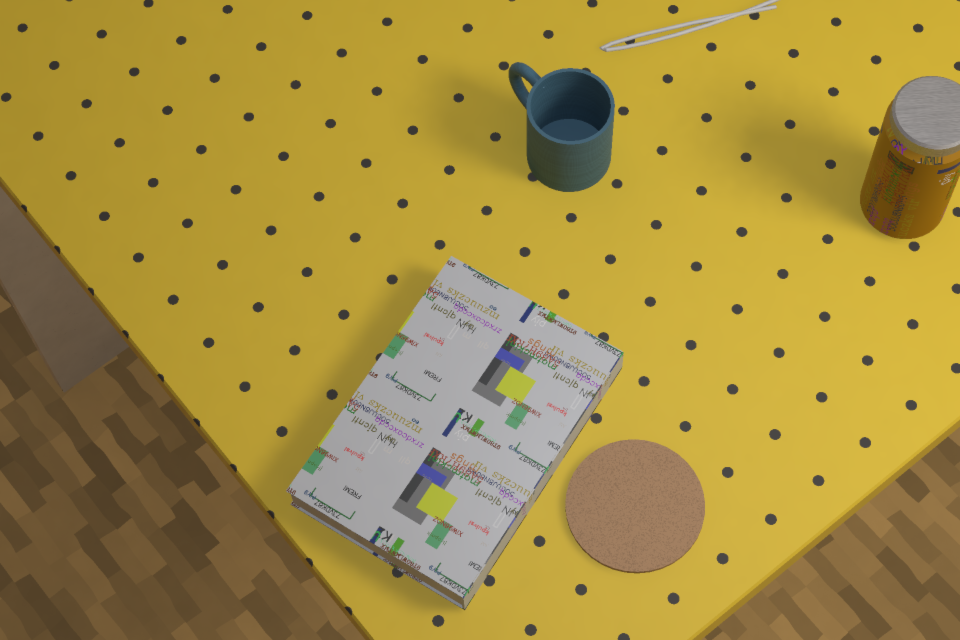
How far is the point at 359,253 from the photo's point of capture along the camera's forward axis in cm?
154.8

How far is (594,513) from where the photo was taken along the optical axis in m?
1.452

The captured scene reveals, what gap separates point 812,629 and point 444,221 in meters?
0.899

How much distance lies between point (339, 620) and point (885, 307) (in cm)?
94.3

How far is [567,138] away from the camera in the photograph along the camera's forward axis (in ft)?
5.190

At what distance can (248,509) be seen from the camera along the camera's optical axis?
2316 millimetres

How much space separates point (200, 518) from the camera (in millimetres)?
2312

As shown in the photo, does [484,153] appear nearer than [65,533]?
Yes

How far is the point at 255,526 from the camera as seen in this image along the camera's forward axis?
7.568 feet

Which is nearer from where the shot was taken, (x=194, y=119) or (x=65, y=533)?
(x=194, y=119)

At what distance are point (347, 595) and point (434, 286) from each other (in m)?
0.241

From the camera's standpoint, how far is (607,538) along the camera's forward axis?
1.443 meters

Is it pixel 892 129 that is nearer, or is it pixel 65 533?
pixel 892 129

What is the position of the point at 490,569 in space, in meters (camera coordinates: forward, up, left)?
(1.437, -0.180, -0.008)

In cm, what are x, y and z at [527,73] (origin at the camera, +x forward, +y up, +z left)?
(153.4, 19.0, -3.7)

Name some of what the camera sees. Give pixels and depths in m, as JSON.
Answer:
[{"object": "book", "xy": [456, 431], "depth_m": 1.452}, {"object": "jar", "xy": [914, 159], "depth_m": 1.430}]

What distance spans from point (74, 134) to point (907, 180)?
0.656 meters

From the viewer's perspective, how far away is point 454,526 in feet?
4.665
